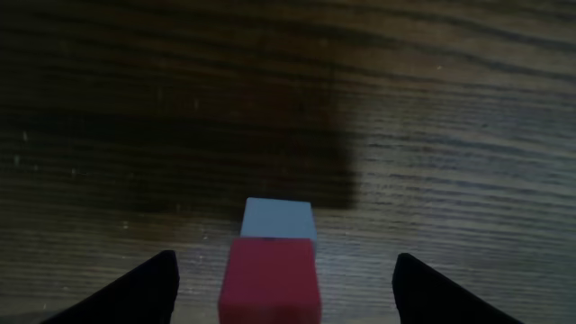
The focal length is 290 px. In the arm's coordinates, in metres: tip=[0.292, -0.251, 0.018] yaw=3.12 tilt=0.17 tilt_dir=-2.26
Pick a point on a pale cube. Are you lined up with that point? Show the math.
Pale cube: pixel (280, 219)
Going straight down, the gripper lands at: (279, 224)
Gap right in the image ≈ 0.001 m
Gap up in the image ≈ 0.011 m
Image right, in the arm's axes = (cos(yaw), sin(yaw)) = (cos(3.12), sin(3.12)) = (-1.000, 0.022)
Image up, in the arm's axes = (-sin(yaw), cos(yaw)) = (-0.022, -1.000)
Move = gap right × image right + gap up × image up = 0.001 × (-1.000, 0.022) + 0.011 × (-0.022, -1.000) = (-0.001, -0.011) m
Target = tip + move = (0.292, -0.251) + (-0.001, -0.011) = (0.291, -0.262) m
Length of the move = √((-0.001)² + (-0.011)²) = 0.011 m
Lined up (within 0.02 m)? 0.011 < 0.02, so yes
